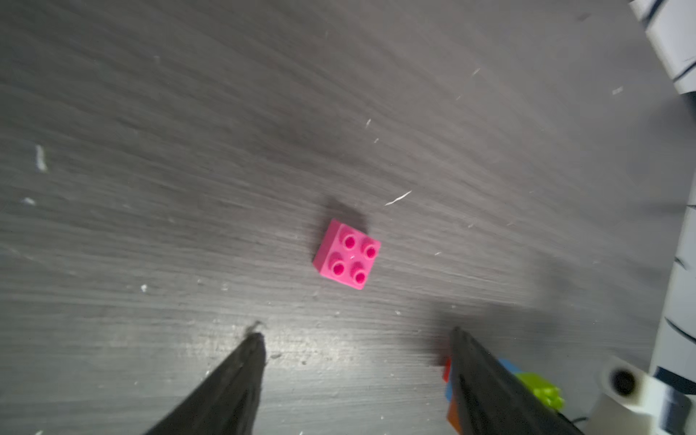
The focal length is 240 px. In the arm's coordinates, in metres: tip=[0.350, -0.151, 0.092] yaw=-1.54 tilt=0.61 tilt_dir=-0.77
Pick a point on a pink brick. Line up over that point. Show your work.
Pink brick: at (346, 256)
Going straight down, the gripper lands at: (304, 284)
Offset right in the image ≈ 0.021 m
Offset up in the image ≈ 0.020 m
Image right, in the arm's axes = (cos(yaw), sin(yaw)) = (cos(-1.54), sin(-1.54)) = (0.031, -1.000)
Image up, in the arm's axes = (-sin(yaw), cos(yaw)) = (1.000, 0.031)
Move = offset right × image right + offset up × image up = 0.021 × (0.031, -1.000) + 0.020 × (1.000, 0.031) = (0.021, -0.020) m
Goal = tip + move = (0.350, -0.151) + (0.021, -0.020) = (0.371, -0.171) m
Length of the move = √(0.021² + (-0.020)²) = 0.029 m
Lined up to begin with (within 0.02 m)? 0.029 ≥ 0.02, so no
